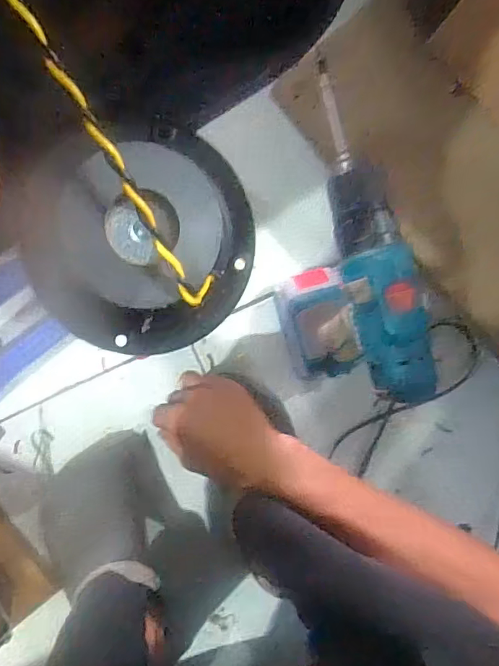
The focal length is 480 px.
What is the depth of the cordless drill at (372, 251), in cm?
44.1
